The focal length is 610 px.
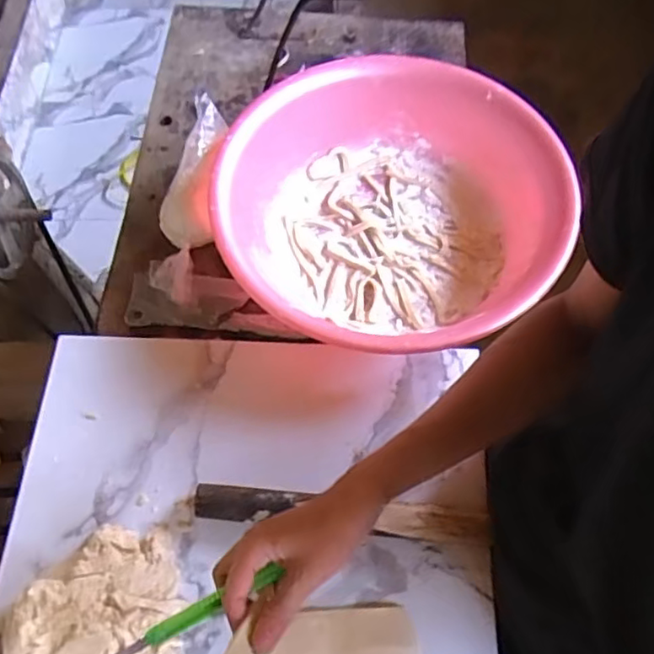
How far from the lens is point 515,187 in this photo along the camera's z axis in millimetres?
782

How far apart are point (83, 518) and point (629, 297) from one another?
0.570 m

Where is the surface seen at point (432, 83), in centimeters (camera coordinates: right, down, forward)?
(14.1, -32.5, 81.2)

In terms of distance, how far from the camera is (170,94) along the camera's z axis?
37.14 inches

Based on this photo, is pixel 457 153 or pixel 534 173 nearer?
pixel 534 173

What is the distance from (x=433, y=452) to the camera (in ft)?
1.503

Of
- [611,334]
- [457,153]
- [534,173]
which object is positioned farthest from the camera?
[457,153]

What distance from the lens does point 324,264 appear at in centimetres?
79.2

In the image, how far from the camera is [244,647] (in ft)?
1.379

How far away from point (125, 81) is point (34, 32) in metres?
0.306

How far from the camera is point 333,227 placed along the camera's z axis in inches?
32.18

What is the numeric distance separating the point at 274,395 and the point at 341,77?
428 mm

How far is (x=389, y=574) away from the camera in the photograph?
1.993ft

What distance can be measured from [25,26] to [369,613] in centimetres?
219.9

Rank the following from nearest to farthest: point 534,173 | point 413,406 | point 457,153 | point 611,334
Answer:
point 611,334 < point 413,406 < point 534,173 < point 457,153

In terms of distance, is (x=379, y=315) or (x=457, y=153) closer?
(x=379, y=315)

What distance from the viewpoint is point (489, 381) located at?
18.32 inches

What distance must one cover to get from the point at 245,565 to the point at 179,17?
90.5cm

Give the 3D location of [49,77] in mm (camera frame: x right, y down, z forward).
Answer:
(-939, -843, 2133)

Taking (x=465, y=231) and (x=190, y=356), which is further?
(x=465, y=231)

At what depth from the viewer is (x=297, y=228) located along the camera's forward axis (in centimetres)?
81.3

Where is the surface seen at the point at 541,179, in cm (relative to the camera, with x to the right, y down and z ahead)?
(26.6, -18.2, 74.5)

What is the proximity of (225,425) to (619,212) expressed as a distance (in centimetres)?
47.9
